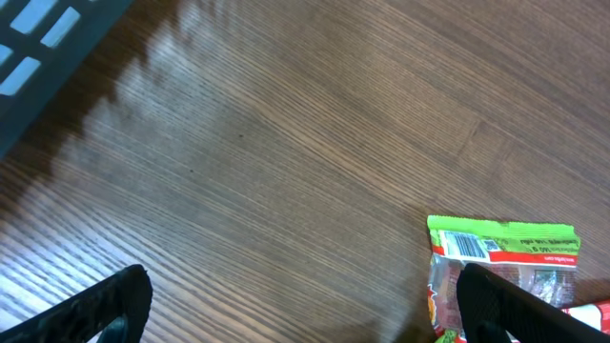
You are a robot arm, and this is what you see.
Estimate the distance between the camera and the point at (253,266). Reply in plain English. The point at (253,266) sits 241 millimeters from the camera.
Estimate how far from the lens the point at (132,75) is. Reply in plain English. The distance between the camera and the point at (132,75) comes out to 234 millimeters.
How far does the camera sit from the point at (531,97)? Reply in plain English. The point at (531,97) appears at a camera distance of 266 millimeters.
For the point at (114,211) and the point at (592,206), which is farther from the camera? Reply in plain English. As for the point at (114,211) and the point at (592,206), the farther away is the point at (592,206).
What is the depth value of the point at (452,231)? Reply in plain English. The scene depth at the point at (452,231) is 256 millimeters.
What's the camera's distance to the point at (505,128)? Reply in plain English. The estimated depth of the point at (505,128) from the camera is 264 millimeters.
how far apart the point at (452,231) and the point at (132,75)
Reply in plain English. The estimated distance from the point at (132,75) to the point at (452,231) is 282 millimeters.
